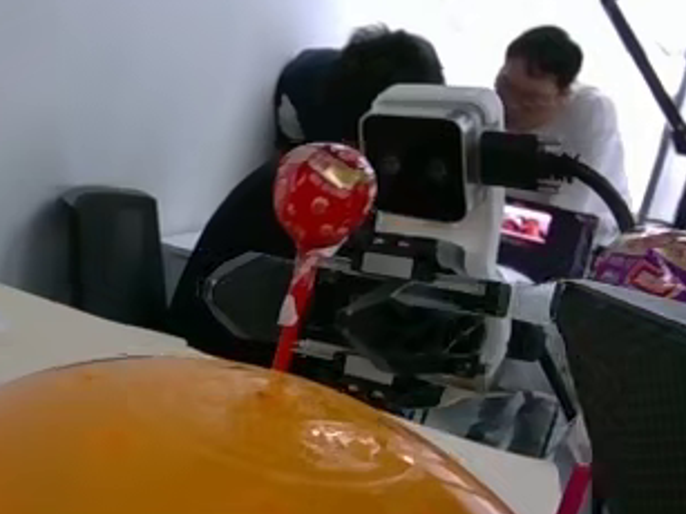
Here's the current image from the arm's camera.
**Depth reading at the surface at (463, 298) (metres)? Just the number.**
0.300

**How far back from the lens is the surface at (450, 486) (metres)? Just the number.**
0.163

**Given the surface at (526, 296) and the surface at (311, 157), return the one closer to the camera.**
surface at (311, 157)

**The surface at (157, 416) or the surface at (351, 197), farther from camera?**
surface at (351, 197)

